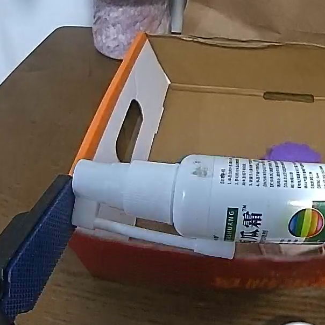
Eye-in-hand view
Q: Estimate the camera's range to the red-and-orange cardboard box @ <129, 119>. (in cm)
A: 26.9cm
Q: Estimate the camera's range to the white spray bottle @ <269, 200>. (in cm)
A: 9.3cm
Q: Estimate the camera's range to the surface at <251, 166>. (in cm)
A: 9.9cm
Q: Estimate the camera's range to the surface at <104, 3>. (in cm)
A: 35.9cm
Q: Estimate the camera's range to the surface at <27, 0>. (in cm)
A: 49.9cm
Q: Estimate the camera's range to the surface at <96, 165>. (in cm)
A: 11.4cm
